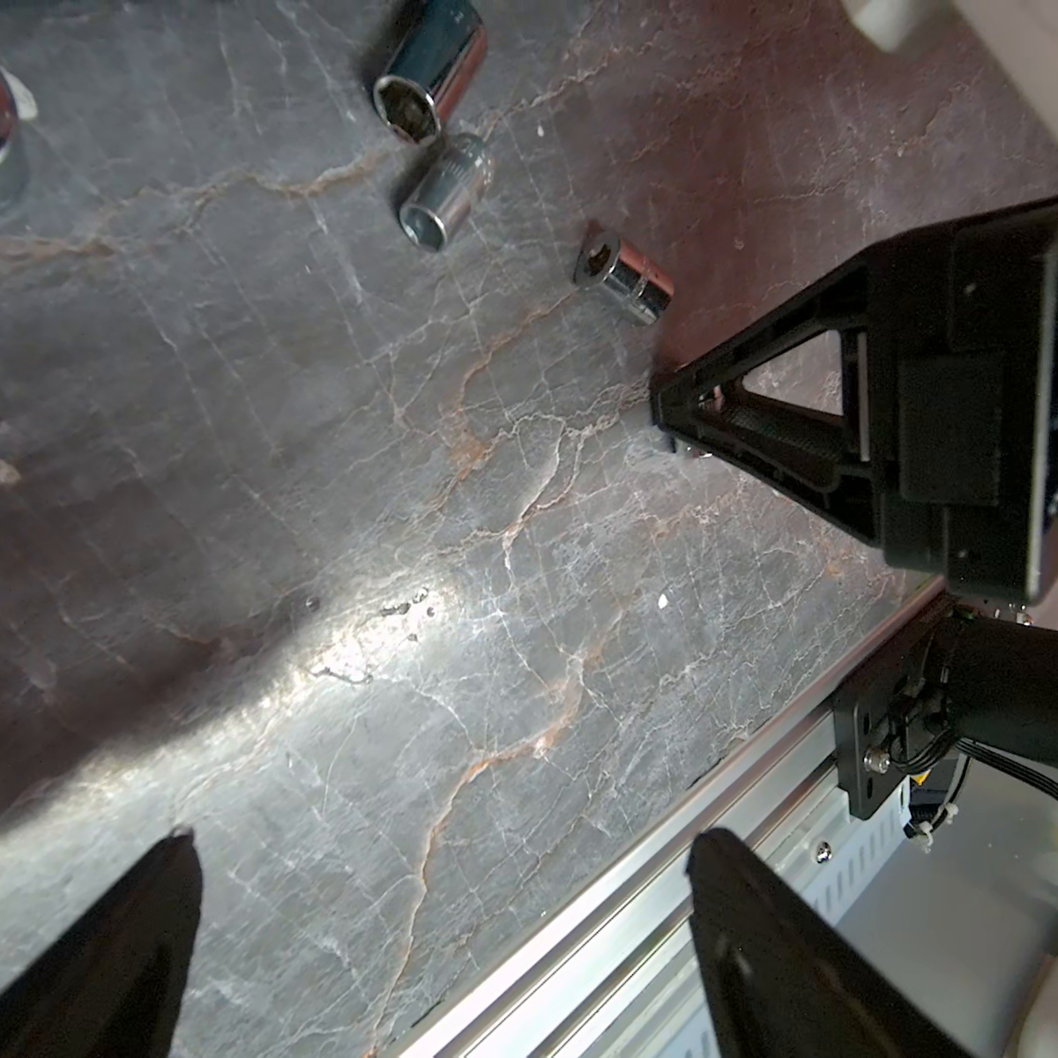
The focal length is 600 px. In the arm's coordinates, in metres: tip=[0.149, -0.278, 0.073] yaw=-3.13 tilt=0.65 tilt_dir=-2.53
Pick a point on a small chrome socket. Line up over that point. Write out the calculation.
Small chrome socket: at (612, 266)
Going straight down, the gripper lands at: (308, 712)
Error right in the image: about 0.086 m
Error up in the image: about 0.109 m
Image right, in the arm's axes = (cos(yaw), sin(yaw)) = (cos(-3.13), sin(-3.13)) = (-1.000, -0.012)
Image up, in the arm's axes = (-sin(yaw), cos(yaw)) = (0.012, -1.000)
Move = error right * image right + error up * image up = 0.086 * (-1.000, -0.012) + 0.109 * (0.012, -1.000) = (-0.085, -0.110) m
Target = tip + move = (0.149, -0.278) + (-0.085, -0.110) = (0.064, -0.388) m
Distance to move = sqrt((-0.085)^2 + (-0.110)^2) = 0.139 m
Lined up before moving (within 0.02 m)? 0.139 >= 0.02, so no
